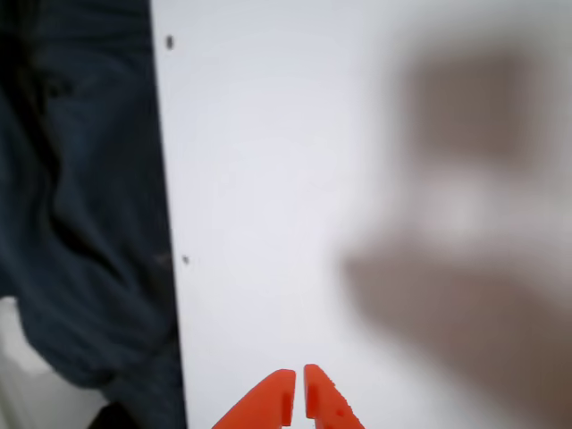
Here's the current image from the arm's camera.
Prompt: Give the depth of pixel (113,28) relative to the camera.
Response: 301 mm

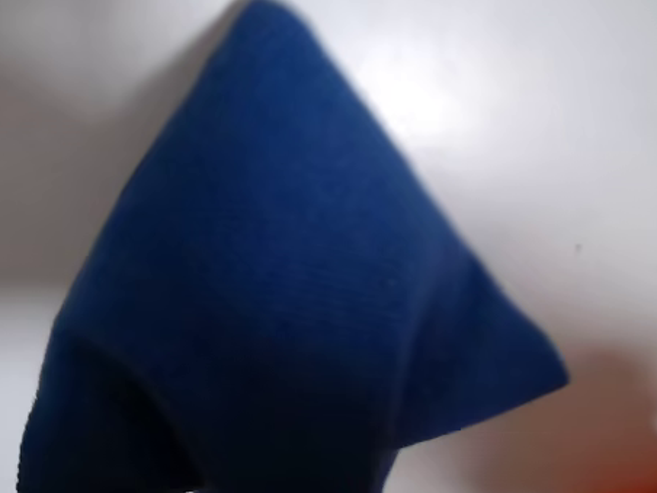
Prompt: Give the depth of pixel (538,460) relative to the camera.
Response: 138 mm

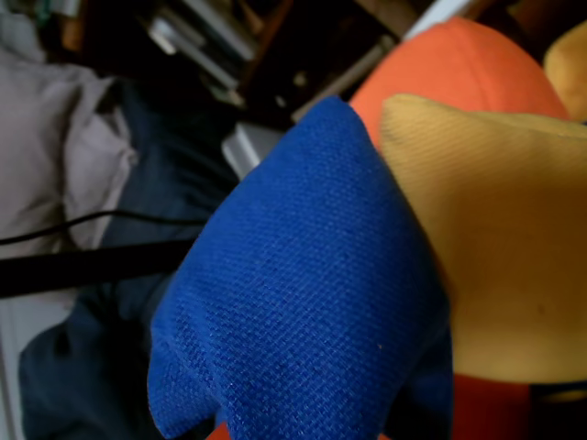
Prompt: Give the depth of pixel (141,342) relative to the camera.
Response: 536 mm

